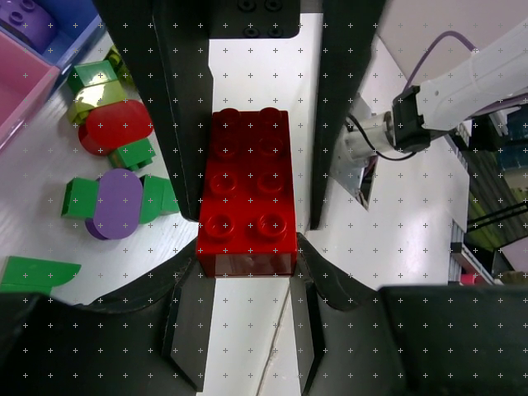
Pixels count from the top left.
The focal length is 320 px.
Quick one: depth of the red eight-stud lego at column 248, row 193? approximately 11.1 cm
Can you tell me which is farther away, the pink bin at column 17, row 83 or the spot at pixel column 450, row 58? the spot at pixel column 450, row 58
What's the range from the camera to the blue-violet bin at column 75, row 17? approximately 27.7 cm
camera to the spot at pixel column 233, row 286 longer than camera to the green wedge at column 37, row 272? yes
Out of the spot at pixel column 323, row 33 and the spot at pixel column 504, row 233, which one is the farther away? the spot at pixel column 504, row 233
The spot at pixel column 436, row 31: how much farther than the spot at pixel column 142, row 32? approximately 58.4 cm
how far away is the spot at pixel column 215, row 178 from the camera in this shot approximately 11.1 cm
